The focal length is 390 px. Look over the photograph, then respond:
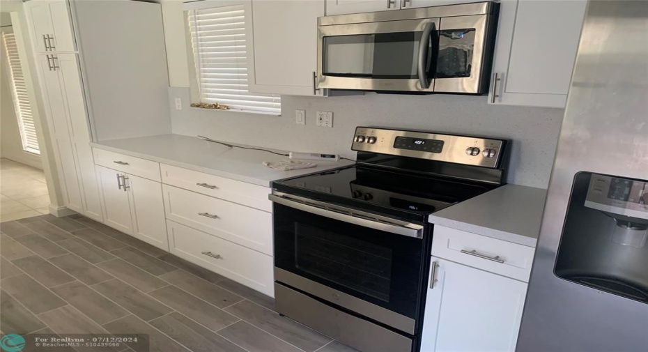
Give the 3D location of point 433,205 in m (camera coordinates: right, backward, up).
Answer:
(0.46, -1.65, -0.12)

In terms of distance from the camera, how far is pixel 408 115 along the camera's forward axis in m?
2.22

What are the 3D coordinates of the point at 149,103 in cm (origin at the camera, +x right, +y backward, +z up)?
(-161, -358, 67)

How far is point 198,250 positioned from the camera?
2680 millimetres

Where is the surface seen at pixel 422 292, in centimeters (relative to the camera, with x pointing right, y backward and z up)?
(42, -163, -49)

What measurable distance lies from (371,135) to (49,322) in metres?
2.14

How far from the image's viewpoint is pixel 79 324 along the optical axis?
2.20 meters

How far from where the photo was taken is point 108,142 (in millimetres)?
3316

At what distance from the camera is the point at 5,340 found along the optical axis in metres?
2.06

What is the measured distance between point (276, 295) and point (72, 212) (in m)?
2.94

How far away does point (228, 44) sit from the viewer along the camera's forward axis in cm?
317

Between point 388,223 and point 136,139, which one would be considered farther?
point 136,139

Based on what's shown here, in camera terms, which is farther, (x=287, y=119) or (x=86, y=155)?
(x=86, y=155)

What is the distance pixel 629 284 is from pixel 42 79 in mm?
4389

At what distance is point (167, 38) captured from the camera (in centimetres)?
354

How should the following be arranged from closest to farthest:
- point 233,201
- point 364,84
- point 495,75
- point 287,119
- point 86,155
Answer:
point 495,75 → point 364,84 → point 233,201 → point 287,119 → point 86,155

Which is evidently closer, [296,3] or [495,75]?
[495,75]

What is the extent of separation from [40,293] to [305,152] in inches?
77.1

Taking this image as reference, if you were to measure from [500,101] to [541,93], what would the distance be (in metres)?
0.16

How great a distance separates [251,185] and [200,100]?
1.63m

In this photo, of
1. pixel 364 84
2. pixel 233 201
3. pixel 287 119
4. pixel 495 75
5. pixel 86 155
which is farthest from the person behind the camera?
pixel 86 155

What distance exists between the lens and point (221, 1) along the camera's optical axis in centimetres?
304

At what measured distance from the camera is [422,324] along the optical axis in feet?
5.50
